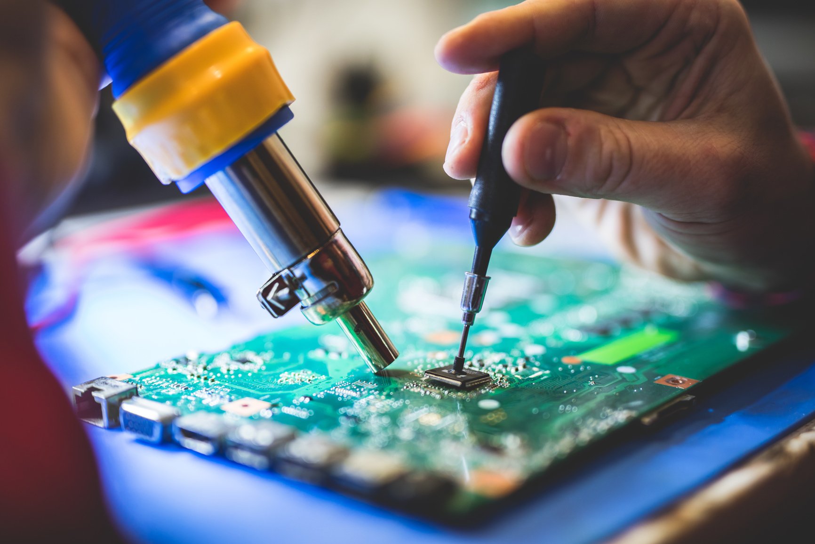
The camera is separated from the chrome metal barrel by 27.1 centimeters.
